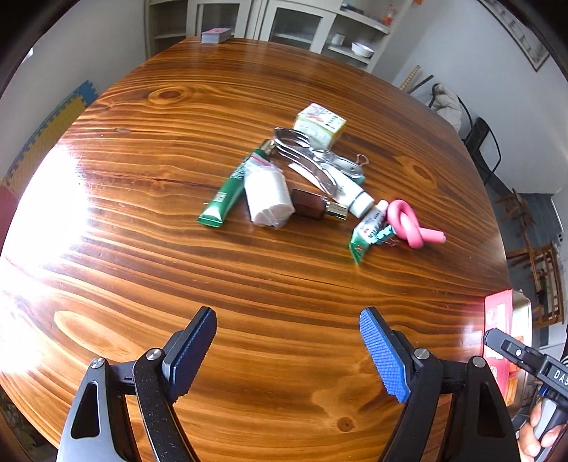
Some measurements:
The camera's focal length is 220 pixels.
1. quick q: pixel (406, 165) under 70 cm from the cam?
Yes
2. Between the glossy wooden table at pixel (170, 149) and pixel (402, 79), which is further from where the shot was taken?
The farther one is pixel (402, 79).
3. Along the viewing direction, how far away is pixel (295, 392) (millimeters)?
Its depth is about 154 mm.
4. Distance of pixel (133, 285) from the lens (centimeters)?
15.0 cm, roughly.
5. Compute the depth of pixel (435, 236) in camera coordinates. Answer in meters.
Approximately 0.212 m.
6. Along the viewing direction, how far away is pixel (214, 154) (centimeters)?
The depth is 21.4 cm.
